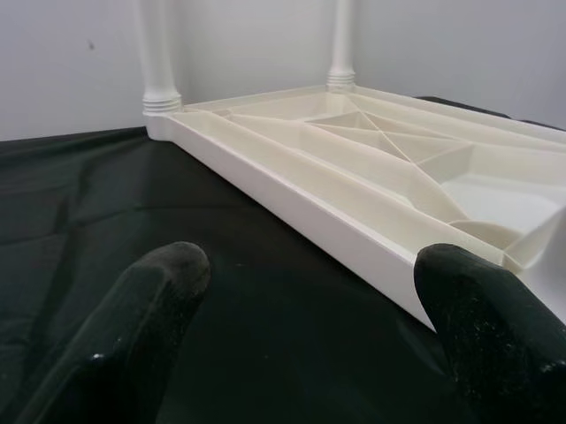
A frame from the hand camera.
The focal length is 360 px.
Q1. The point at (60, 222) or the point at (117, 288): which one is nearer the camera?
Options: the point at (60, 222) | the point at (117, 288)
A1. the point at (117, 288)

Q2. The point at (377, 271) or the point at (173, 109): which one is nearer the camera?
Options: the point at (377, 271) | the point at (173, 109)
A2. the point at (377, 271)

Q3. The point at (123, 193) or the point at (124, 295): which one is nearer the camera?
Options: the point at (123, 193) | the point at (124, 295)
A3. the point at (124, 295)

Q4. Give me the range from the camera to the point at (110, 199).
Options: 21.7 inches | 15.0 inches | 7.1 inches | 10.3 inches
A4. 15.0 inches

